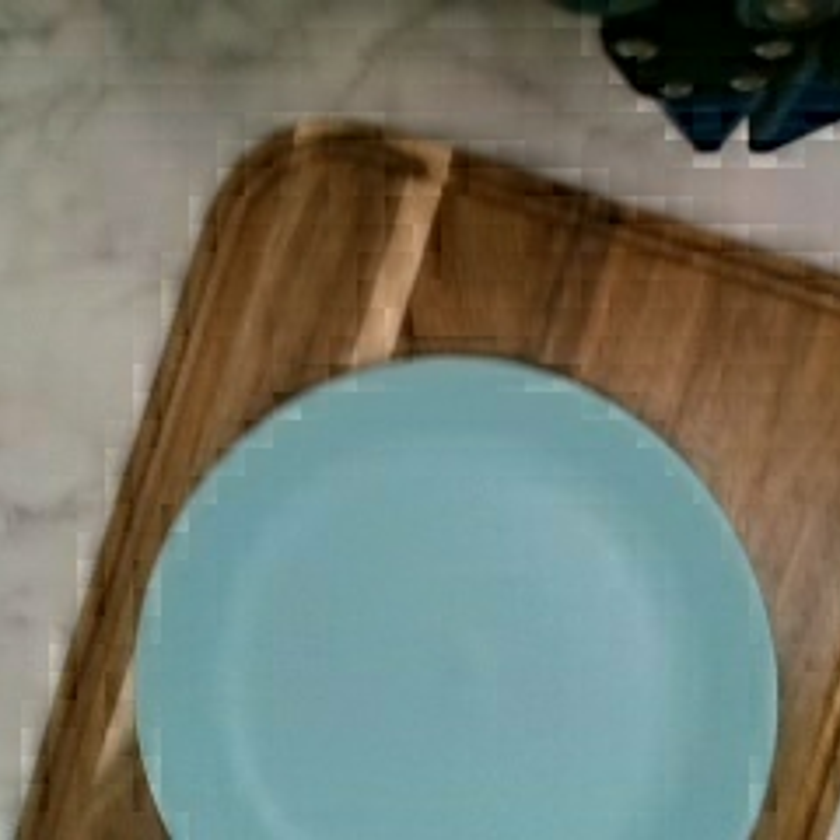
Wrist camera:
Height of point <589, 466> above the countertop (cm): 3
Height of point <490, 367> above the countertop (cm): 3
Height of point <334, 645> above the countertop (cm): 2
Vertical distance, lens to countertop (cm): 46
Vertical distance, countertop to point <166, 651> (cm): 3
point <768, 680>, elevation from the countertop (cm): 4
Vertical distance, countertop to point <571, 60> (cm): 0
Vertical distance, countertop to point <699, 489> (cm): 4
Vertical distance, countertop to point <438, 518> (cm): 2
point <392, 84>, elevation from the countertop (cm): 0
